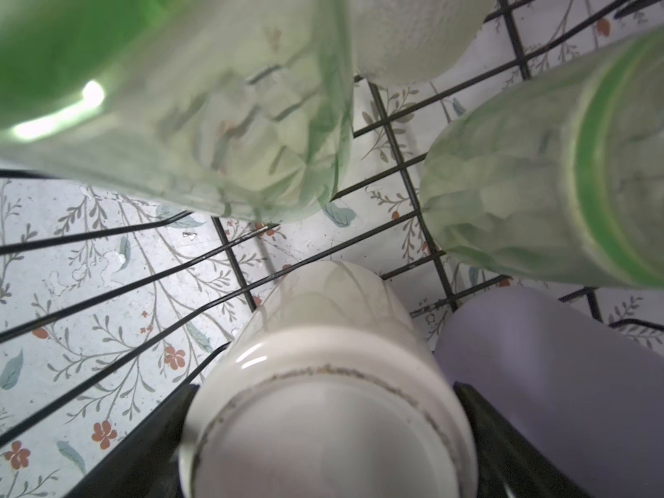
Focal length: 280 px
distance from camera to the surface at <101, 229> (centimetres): 18.0
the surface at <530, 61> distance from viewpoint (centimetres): 17.2
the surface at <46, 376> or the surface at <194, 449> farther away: surface at <46, 376>
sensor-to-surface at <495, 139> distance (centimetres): 10.4
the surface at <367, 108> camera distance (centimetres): 17.3
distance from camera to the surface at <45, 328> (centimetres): 18.6
